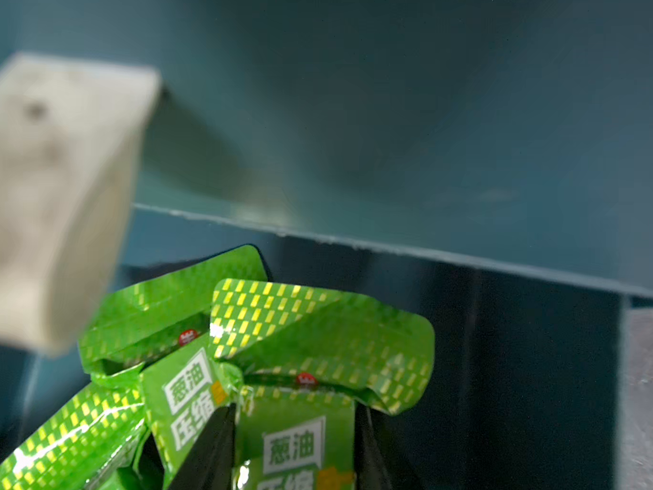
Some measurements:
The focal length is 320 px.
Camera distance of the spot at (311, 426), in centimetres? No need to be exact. 8 centimetres from the camera.
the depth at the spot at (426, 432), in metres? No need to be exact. Its depth is about 0.13 metres.
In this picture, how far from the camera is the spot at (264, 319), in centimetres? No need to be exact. Approximately 9 centimetres.
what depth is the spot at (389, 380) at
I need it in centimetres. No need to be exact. Roughly 8 centimetres from the viewpoint.
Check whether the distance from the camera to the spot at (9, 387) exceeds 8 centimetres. Yep
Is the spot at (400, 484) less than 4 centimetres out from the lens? Nope
